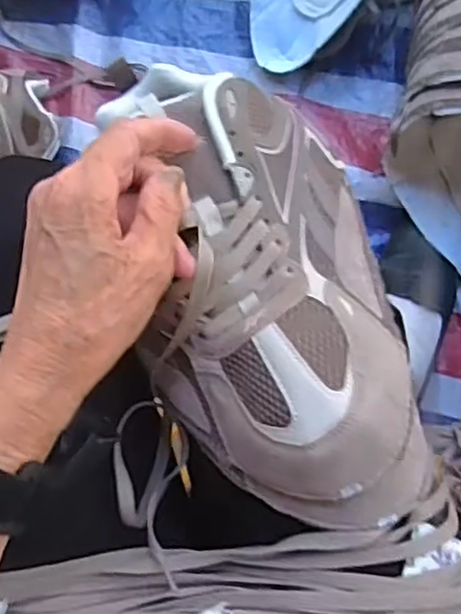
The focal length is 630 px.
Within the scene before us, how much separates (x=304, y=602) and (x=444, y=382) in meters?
0.500

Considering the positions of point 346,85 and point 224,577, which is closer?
point 224,577

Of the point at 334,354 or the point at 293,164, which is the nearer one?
the point at 334,354

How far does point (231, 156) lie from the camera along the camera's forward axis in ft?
1.098

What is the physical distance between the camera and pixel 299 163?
1.196 feet

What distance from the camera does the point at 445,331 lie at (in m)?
0.769

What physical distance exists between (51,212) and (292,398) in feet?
0.470

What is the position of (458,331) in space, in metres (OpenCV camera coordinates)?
(0.274, 0.029, 0.776)

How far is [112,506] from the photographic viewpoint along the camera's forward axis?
359 millimetres

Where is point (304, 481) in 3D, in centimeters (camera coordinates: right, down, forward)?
(3.6, 8.5, 32.0)

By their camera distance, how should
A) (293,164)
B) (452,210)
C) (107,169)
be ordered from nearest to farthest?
(107,169) < (293,164) < (452,210)

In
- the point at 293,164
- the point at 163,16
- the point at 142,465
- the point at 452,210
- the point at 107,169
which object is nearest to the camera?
the point at 107,169

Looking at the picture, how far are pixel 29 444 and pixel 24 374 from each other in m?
0.030

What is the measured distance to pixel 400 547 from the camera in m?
0.349

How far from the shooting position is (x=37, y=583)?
34.7 centimetres

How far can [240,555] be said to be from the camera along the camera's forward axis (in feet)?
1.141

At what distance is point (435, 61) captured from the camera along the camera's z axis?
666 mm

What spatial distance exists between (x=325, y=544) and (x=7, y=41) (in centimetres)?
80.1

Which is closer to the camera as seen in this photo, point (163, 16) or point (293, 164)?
point (293, 164)

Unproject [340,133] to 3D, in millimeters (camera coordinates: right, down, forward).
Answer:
(141, -224, 801)

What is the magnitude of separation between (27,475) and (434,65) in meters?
0.594

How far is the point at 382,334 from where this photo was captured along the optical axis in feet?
1.110

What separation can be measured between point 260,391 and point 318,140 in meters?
0.168
